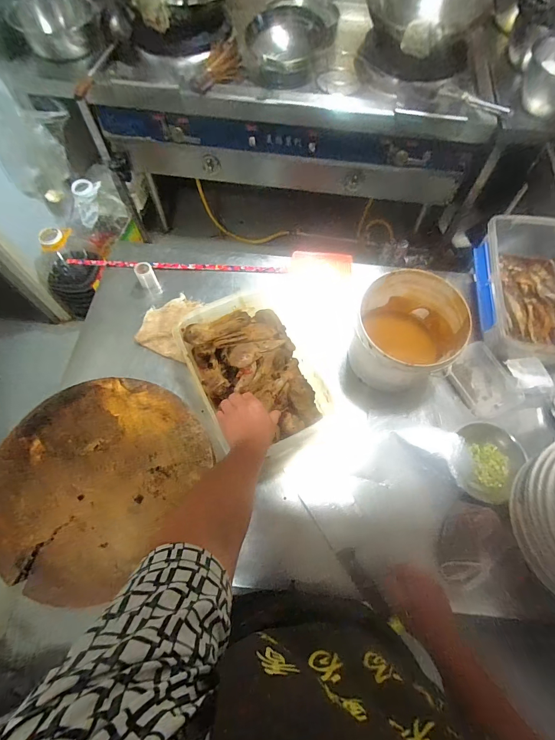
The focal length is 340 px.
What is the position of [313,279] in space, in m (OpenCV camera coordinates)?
(0.094, -0.230, 0.903)

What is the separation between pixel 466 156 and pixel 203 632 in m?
1.67

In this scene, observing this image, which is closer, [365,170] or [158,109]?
[158,109]

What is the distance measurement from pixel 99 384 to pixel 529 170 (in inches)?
61.67

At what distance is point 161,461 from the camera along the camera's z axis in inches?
25.34

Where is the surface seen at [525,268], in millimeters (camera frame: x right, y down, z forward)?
(639, -256, 885)

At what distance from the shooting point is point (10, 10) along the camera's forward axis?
1177 millimetres

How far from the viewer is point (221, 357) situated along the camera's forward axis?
77.6 cm

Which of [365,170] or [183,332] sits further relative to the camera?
[365,170]

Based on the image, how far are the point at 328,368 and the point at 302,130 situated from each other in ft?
3.14

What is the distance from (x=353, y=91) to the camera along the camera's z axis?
4.242ft

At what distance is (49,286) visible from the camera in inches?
60.01

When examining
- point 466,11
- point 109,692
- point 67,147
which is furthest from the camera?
point 67,147

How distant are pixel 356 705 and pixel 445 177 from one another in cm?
172.4

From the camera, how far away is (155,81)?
1.31m

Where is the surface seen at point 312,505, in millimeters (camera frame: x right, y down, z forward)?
(73, 281, 673)

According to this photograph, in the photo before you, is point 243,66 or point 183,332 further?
point 243,66

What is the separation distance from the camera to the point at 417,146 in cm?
127.2

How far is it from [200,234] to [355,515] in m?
1.76

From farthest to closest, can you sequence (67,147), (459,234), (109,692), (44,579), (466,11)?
(459,234), (67,147), (466,11), (44,579), (109,692)

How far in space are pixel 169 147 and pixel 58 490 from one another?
1.53 meters

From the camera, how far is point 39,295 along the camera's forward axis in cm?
152.4

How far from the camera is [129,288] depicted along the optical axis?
865mm
